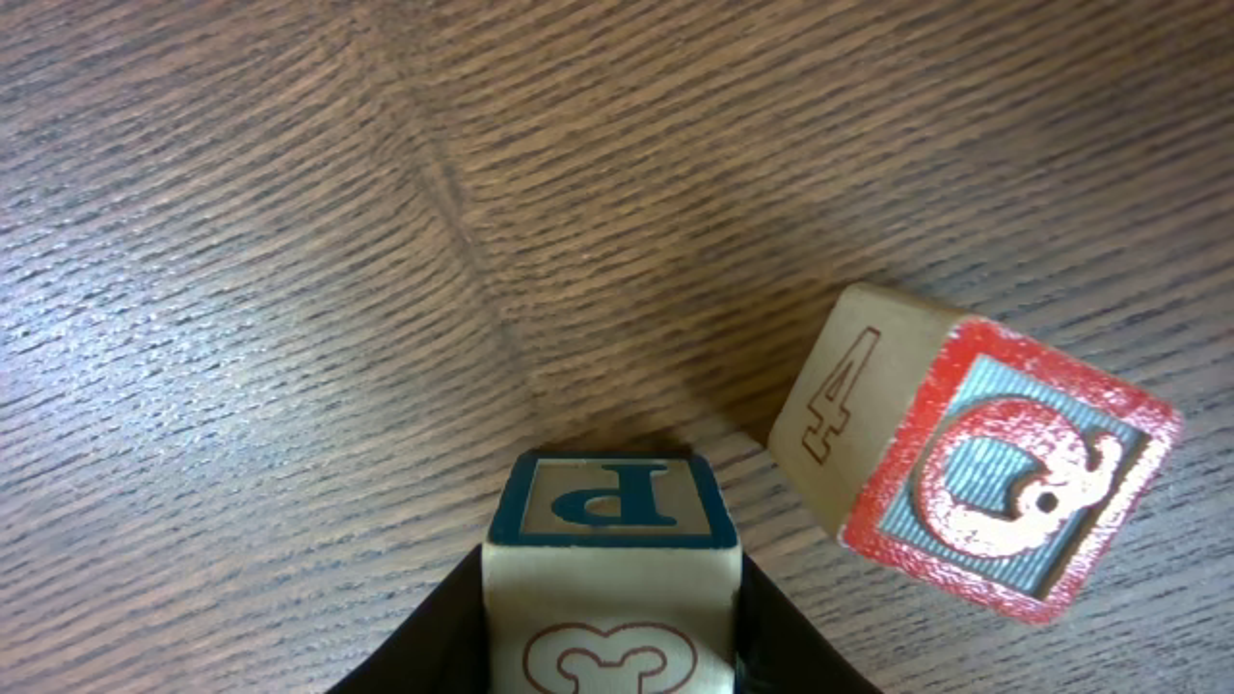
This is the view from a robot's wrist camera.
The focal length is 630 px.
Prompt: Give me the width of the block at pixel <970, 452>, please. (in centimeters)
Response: approximately 2.8 centimeters

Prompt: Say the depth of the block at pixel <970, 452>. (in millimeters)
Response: approximately 68 millimeters

